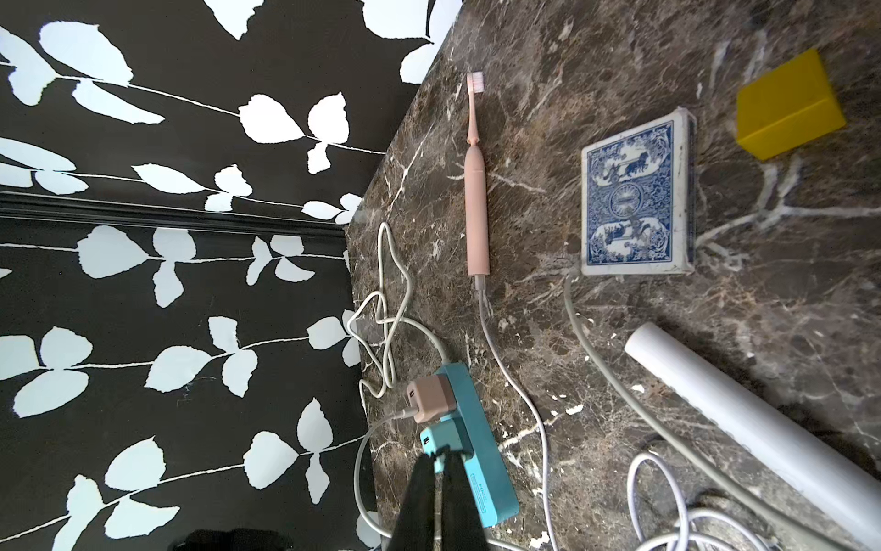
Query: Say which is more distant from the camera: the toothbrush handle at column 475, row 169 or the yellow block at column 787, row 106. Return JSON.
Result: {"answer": "toothbrush handle"}
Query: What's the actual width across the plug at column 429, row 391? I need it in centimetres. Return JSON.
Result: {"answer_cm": 5}
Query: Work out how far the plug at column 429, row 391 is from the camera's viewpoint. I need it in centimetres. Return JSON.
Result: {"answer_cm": 35}
